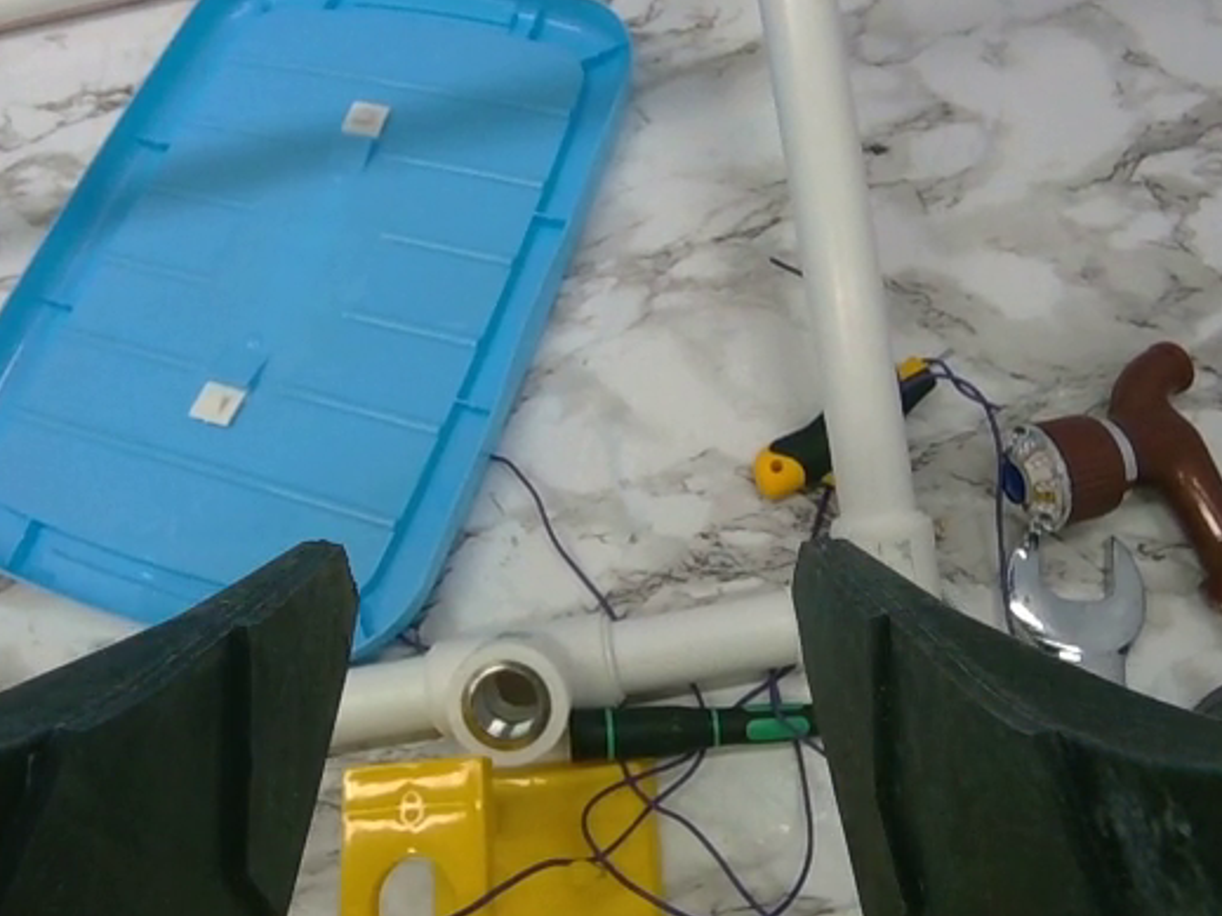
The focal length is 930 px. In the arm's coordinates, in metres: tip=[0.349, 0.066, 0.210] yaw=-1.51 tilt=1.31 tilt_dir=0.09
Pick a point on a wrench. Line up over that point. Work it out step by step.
Wrench: at (1088, 632)
Spot straight below the gripper: (668, 724)
Error right in the image ≈ 0.144 m
Error up in the image ≈ 0.027 m
Image right, in the arm's axes = (cos(yaw), sin(yaw)) = (cos(-1.51), sin(-1.51)) = (0.061, -0.998)
Image up, in the arm's axes = (-sin(yaw), cos(yaw)) = (0.998, 0.061)
Move = error right * image right + error up * image up = 0.144 * (0.061, -0.998) + 0.027 * (0.998, 0.061) = (0.036, -0.142) m
Goal = tip + move = (0.349, 0.066) + (0.036, -0.142) = (0.385, -0.076) m
Length of the move = sqrt(0.036^2 + (-0.142)^2) = 0.146 m
Already lined up (within 0.02 m)? 0.146 >= 0.02, so no
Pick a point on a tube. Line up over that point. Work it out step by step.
Tube: at (884, 521)
Spot straight below the gripper: (668, 724)
Error right in the image ≈ 0.075 m
Error up in the image ≈ 0.058 m
Image right, in the arm's axes = (cos(yaw), sin(yaw)) = (cos(-1.51), sin(-1.51)) = (0.061, -0.998)
Image up, in the arm's axes = (-sin(yaw), cos(yaw)) = (0.998, 0.061)
Move = error right * image right + error up * image up = 0.075 * (0.061, -0.998) + 0.058 * (0.998, 0.061) = (0.062, -0.071) m
Goal = tip + move = (0.349, 0.066) + (0.062, -0.071) = (0.411, -0.005) m
Length of the move = sqrt(0.062^2 + (-0.071)^2) = 0.094 m
Already lined up (within 0.02 m)? 0.094 >= 0.02, so no
